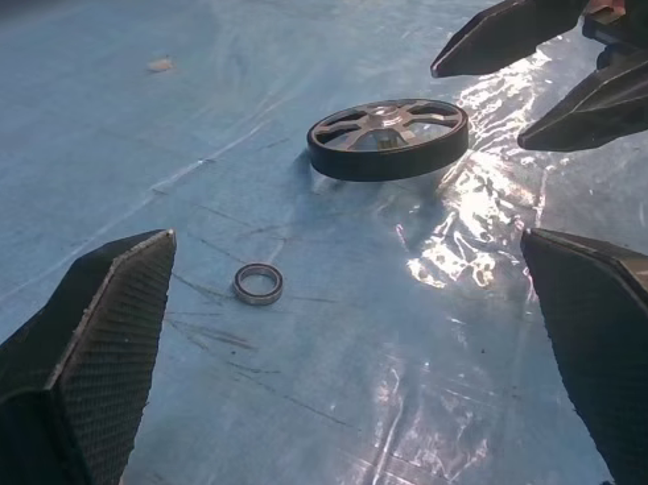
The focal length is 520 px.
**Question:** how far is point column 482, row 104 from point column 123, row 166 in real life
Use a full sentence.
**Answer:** As the crow flies, point column 123, row 166 to point column 482, row 104 is 24.7 cm.

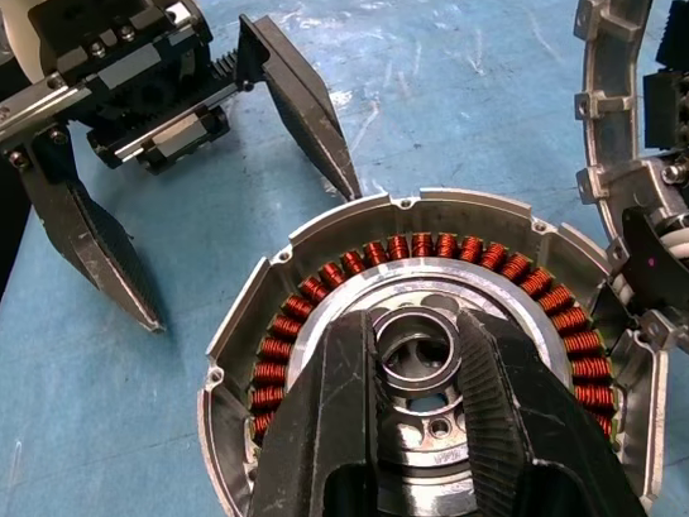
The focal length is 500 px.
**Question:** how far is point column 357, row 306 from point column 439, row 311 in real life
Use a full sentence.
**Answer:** As the crow flies, point column 439, row 311 to point column 357, row 306 is 1.8 cm.

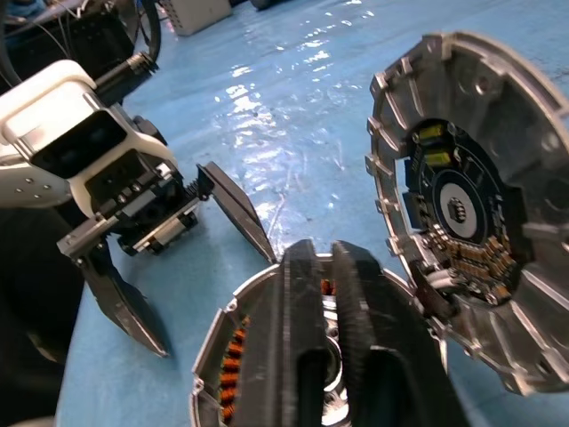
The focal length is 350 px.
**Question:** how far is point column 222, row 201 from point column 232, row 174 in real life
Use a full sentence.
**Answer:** As the crow flies, point column 232, row 174 to point column 222, row 201 is 10.2 cm.

